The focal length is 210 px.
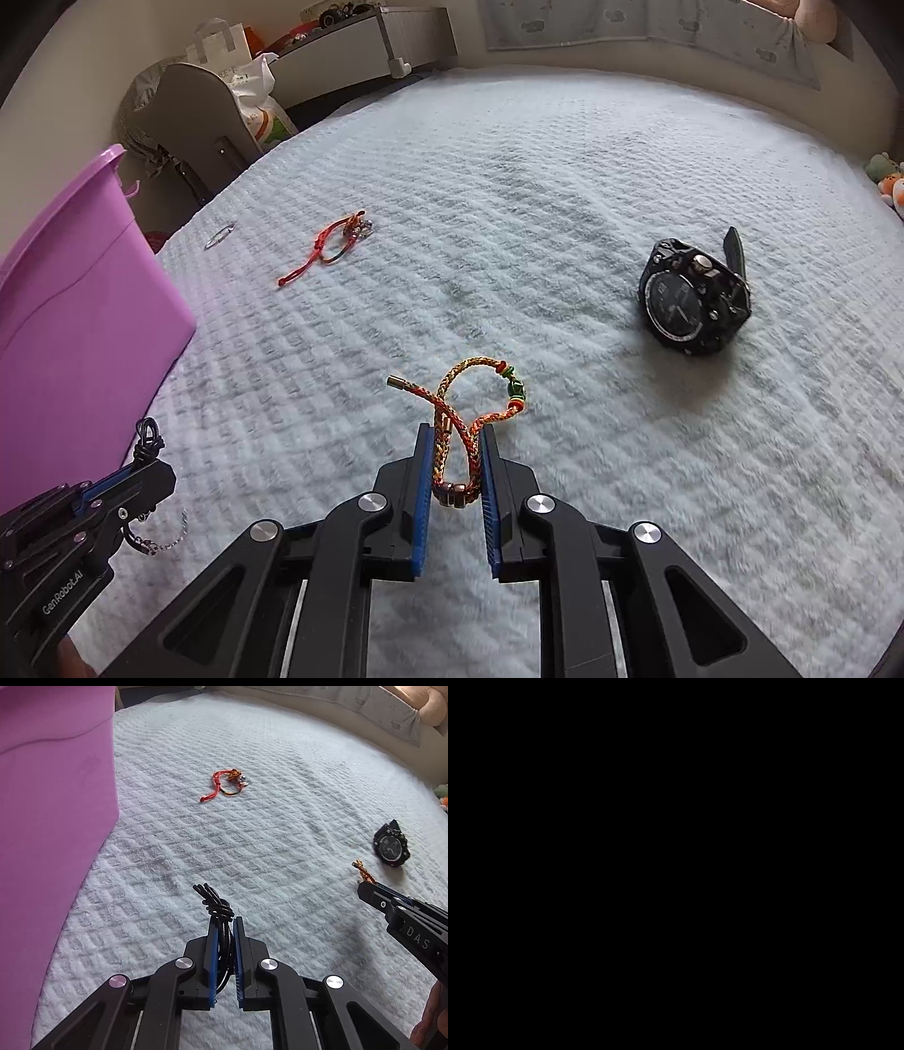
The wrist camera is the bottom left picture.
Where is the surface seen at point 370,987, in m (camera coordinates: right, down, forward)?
(0.139, 0.114, 0.141)

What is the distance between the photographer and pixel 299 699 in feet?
2.78

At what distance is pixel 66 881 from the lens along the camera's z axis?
0.14 metres

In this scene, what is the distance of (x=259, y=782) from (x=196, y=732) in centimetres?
23.5

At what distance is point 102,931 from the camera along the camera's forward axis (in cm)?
14.5

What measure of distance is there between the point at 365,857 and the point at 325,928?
13.9 cm

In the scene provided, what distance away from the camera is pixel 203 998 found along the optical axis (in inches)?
2.58

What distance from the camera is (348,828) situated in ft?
0.90

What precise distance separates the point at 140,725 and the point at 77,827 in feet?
1.47

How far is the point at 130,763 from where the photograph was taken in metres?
0.30

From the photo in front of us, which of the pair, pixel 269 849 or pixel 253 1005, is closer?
pixel 253 1005

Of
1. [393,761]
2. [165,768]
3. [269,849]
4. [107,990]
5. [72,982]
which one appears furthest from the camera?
[393,761]

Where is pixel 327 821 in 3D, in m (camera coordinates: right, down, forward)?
(0.149, -0.067, 0.277)

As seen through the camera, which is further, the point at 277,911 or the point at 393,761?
the point at 393,761

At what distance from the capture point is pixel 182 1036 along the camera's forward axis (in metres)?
0.11

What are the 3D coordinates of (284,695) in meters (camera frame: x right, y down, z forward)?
(0.333, -0.959, 0.857)

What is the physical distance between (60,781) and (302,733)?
686 mm

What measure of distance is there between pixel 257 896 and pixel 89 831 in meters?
0.16

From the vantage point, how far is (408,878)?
0.771 ft

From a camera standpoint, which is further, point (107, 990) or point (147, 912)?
point (147, 912)

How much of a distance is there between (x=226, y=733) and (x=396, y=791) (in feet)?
1.74

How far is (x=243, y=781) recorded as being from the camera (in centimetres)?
30.0

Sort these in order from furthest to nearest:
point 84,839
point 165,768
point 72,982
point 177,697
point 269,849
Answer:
point 177,697 > point 165,768 > point 269,849 > point 84,839 > point 72,982
